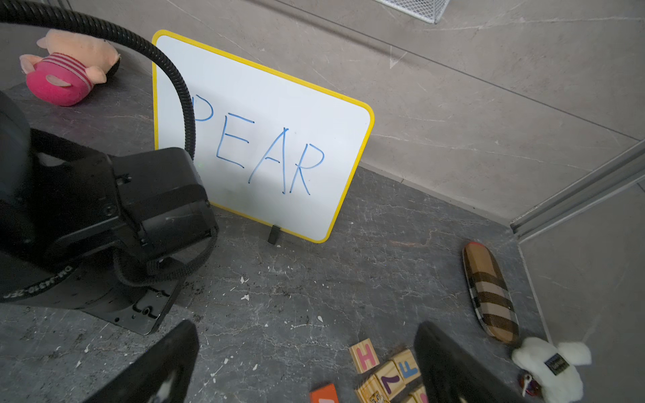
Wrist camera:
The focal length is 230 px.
If the gripper moved right, as seen from its wrist camera, would that carry it toward the tan blocks?
Yes.
Could a small rightward step, from the camera's view, help line the gripper up with the tan blocks?
Yes.
